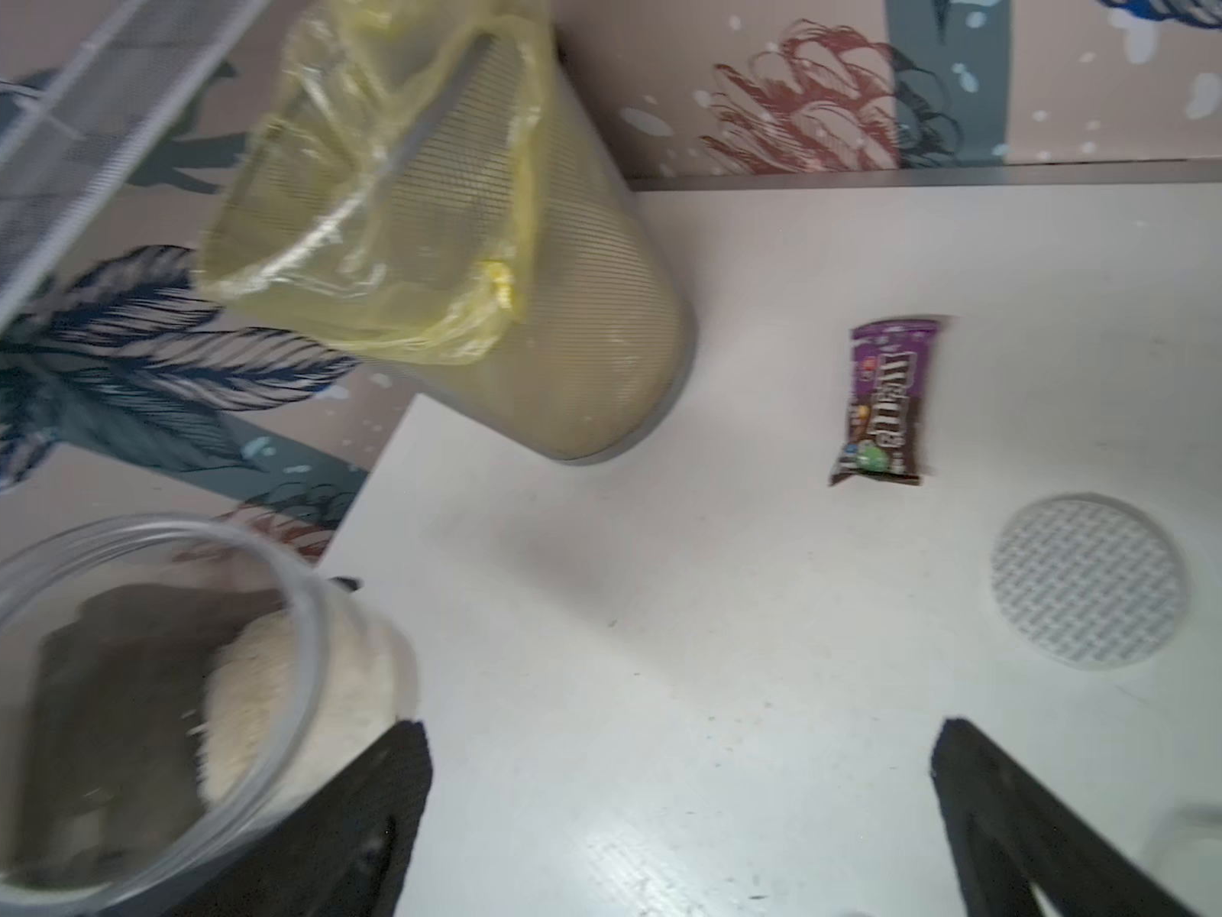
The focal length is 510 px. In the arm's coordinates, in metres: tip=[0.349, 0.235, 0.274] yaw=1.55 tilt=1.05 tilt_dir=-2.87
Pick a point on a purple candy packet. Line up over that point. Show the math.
Purple candy packet: at (891, 345)
Where the gripper would land: (887, 760)
Offset right in the picture ~ 0.051 m
Offset up in the picture ~ 0.247 m
Picture right, in the arm's axes = (cos(yaw), sin(yaw)) = (cos(1.55), sin(1.55)) = (0.021, 1.000)
Picture up, in the arm's axes = (-sin(yaw), cos(yaw)) = (-1.000, 0.021)
Move = offset right * picture right + offset up * picture up = 0.051 * (0.021, 1.000) + 0.247 * (-1.000, 0.021) = (-0.246, 0.056) m
Goal = tip + move = (0.349, 0.235) + (-0.246, 0.056) = (0.103, 0.291) m
Distance to move = sqrt((-0.246)**2 + 0.056**2) = 0.252 m
Already lined up (within 0.02 m)? 0.252 >= 0.02, so no
